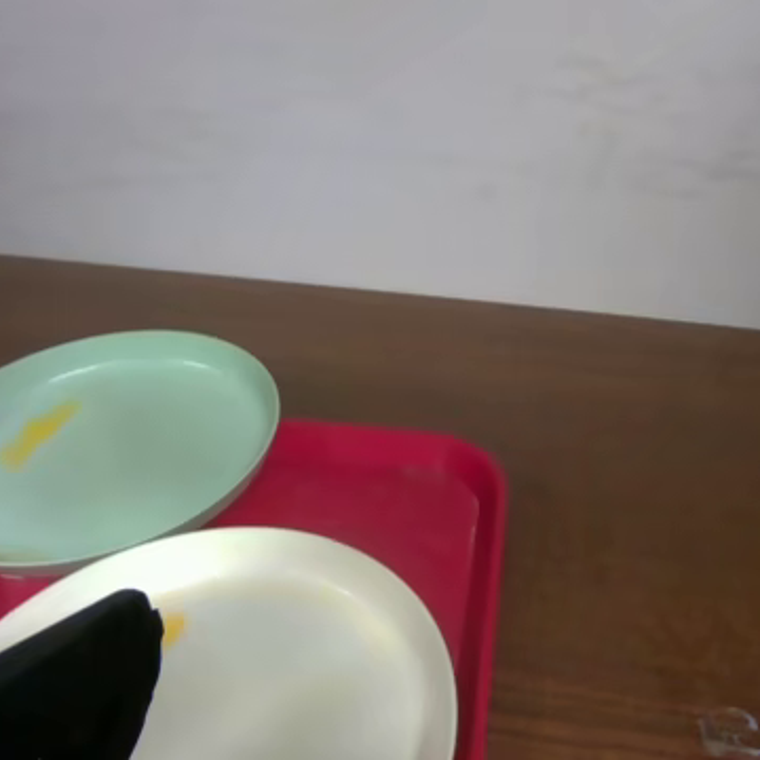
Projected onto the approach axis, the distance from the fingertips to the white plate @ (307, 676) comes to 12.8 centimeters.
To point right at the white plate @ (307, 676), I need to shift 7.1 centimeters left and 15.4 centimeters down.
